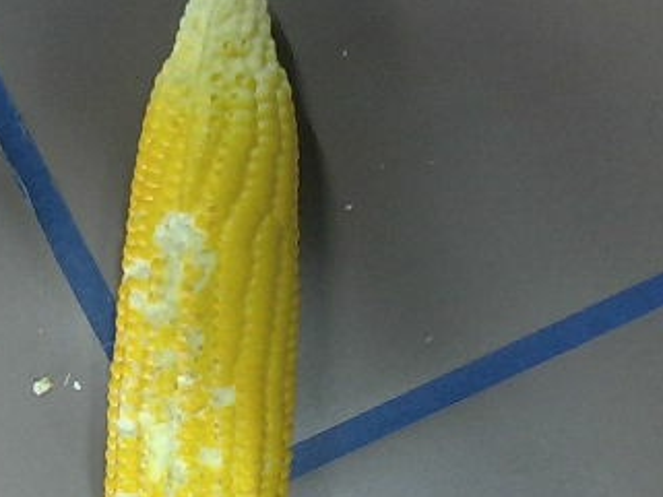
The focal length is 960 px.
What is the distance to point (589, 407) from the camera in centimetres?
30.6

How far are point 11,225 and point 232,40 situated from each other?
88mm

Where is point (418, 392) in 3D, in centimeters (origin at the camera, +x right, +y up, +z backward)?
(2.6, -4.4, -29.7)

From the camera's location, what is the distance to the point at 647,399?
0.308 m

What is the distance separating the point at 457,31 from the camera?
0.281 meters

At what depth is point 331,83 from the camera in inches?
10.95

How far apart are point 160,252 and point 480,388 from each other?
4.52 inches

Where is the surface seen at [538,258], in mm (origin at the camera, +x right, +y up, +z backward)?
(61, -3, -296)

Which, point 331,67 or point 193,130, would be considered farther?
point 331,67

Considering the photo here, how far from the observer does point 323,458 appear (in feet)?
0.973

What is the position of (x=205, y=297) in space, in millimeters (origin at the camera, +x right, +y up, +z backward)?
(-31, -12, -238)

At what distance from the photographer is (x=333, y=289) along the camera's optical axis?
0.288m

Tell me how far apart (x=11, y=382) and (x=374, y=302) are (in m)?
0.112

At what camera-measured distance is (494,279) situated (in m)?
0.295

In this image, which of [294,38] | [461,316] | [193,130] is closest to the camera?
[193,130]

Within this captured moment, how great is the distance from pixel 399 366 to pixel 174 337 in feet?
0.273

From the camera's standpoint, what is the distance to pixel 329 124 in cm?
28.0

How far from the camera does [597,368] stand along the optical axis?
304mm

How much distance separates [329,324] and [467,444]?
2.27 inches

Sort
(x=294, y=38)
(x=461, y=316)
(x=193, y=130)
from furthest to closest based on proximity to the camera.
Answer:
(x=461, y=316), (x=294, y=38), (x=193, y=130)

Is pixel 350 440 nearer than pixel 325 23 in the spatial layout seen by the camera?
No

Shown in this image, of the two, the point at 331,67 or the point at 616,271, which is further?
the point at 616,271

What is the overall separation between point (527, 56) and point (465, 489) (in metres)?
0.133
